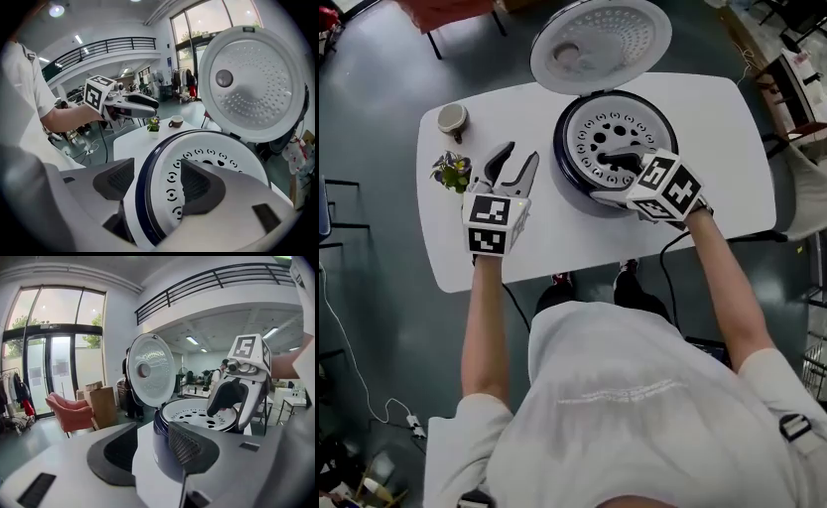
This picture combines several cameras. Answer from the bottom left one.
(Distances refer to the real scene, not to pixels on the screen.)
I'd like to know the distance between the point at (x=120, y=393) and the point at (x=166, y=313). Tell me briefly.
Approximately 2.62 m.
I'd like to know the distance between the point at (x=144, y=308) and the point at (x=112, y=379). Tell me briefly.
Approximately 2.96 m.
I'd like to know the distance between the point at (x=180, y=392) and the point at (x=87, y=346). Tell me briefly.
Approximately 4.82 m.
What is the depth value of the point at (x=87, y=346)? Answer in a sentence.
It's about 2.13 m away.
Pick the nearer of the point at (x=180, y=392) and the point at (x=166, y=313). Answer in a sentence.
It's the point at (x=166, y=313).
Can you tell how far the point at (x=144, y=308) is from the camera? Tell me briefly.
Estimated at 2.68 m.
